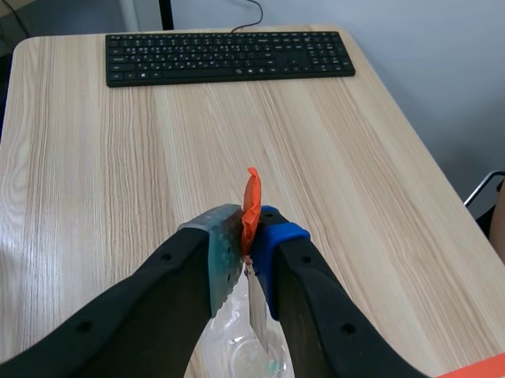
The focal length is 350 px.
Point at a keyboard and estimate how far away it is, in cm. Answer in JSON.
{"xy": [139, 59], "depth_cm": 55.3}
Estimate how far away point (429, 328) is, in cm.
39.7
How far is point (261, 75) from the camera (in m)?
0.58
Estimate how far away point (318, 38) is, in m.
0.65
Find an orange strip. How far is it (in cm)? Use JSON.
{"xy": [483, 372], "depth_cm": 37.8}
